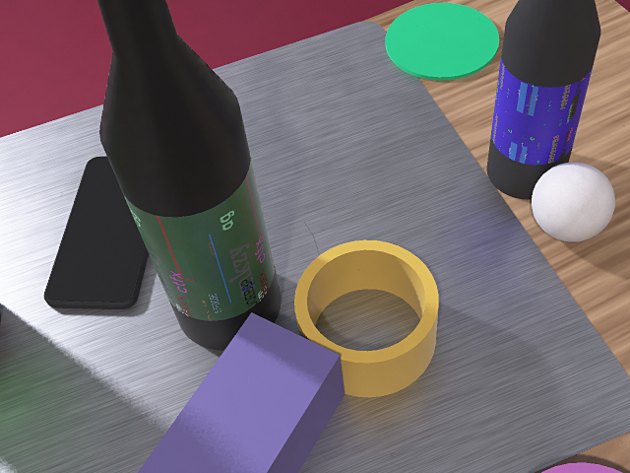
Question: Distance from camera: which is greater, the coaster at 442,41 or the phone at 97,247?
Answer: the coaster

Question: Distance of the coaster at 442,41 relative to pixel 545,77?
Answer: approx. 0.221 metres

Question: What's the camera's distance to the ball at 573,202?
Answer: approx. 0.547 metres

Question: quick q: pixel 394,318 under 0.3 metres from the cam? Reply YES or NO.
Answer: NO

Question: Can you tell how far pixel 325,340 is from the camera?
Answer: approx. 0.501 metres

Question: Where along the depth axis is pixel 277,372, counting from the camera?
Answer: approx. 0.482 metres

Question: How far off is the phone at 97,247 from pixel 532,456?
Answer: approx. 0.343 metres

